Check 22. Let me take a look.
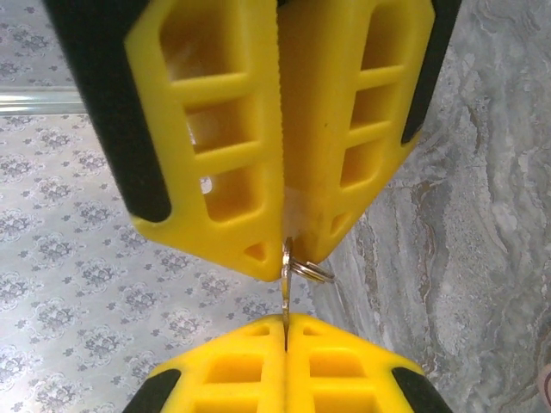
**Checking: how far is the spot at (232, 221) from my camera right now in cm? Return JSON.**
{"answer_cm": 5.8}

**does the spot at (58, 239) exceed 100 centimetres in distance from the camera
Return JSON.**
{"answer": false}

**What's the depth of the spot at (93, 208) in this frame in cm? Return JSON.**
{"answer_cm": 63.4}

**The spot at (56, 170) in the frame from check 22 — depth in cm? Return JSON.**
{"answer_cm": 64.7}

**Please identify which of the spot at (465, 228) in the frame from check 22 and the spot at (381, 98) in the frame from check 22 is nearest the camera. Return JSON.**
{"answer": "spot at (381, 98) in the frame from check 22"}

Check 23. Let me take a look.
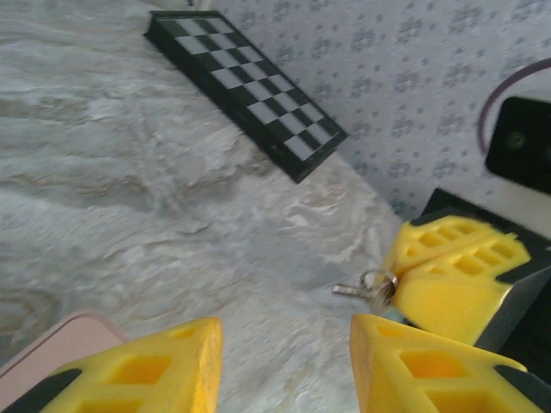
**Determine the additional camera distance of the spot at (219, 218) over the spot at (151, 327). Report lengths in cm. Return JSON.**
{"answer_cm": 11.4}

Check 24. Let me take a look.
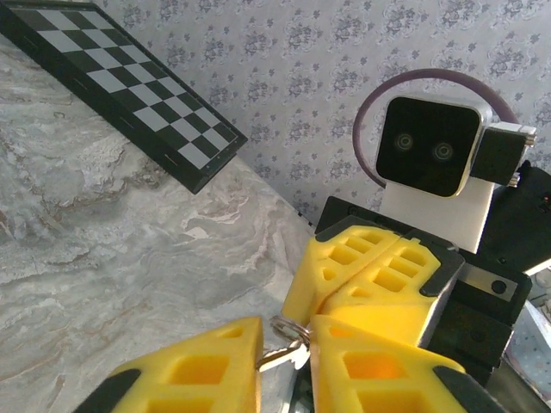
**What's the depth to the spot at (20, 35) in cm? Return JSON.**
{"answer_cm": 45.2}

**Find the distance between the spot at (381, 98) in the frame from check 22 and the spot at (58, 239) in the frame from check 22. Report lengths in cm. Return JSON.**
{"answer_cm": 67.9}

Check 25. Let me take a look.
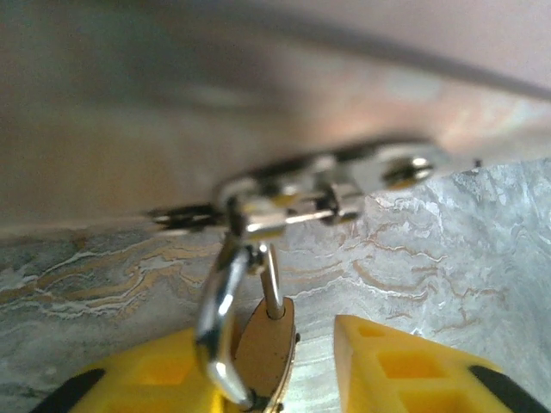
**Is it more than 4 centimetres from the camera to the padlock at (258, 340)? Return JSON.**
{"answer": true}

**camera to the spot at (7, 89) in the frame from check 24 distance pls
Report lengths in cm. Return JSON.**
{"answer_cm": 40.7}

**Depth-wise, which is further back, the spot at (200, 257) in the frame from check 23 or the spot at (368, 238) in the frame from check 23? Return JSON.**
{"answer": "spot at (368, 238) in the frame from check 23"}

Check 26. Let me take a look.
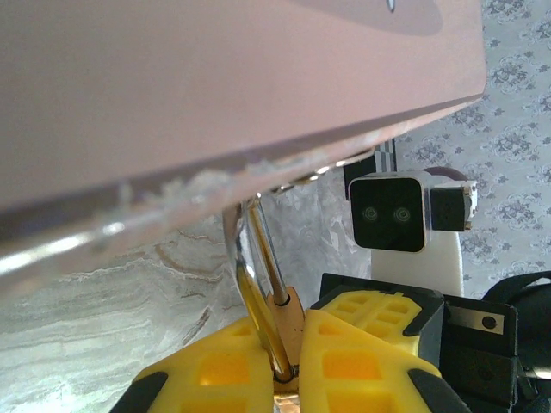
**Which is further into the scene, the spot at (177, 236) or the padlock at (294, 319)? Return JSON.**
{"answer": "spot at (177, 236)"}

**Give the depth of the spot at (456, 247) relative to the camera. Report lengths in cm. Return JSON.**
{"answer_cm": 18.1}

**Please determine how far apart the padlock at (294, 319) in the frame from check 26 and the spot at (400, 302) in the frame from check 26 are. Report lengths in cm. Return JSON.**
{"answer_cm": 8.9}

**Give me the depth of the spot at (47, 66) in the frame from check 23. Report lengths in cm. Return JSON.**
{"answer_cm": 40.8}

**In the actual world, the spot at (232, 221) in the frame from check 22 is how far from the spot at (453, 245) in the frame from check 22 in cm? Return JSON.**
{"answer_cm": 29.8}

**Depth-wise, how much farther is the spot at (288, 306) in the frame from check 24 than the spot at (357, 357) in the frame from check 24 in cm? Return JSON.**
{"answer_cm": 5.3}

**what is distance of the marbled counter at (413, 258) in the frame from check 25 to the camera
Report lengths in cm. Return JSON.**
{"answer_cm": 16.0}

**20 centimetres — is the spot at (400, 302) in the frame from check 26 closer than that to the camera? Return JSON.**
{"answer": true}

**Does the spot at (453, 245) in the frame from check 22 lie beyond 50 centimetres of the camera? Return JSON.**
{"answer": false}

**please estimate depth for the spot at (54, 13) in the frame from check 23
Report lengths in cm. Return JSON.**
{"answer_cm": 47.0}

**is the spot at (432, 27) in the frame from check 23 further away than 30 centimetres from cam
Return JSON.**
{"answer": true}

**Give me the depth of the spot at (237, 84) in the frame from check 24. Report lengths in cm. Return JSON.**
{"answer_cm": 68.1}

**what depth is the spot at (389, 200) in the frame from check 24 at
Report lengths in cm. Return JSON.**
{"answer_cm": 18.4}

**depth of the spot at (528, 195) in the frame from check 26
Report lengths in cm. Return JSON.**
{"answer_cm": 56.3}

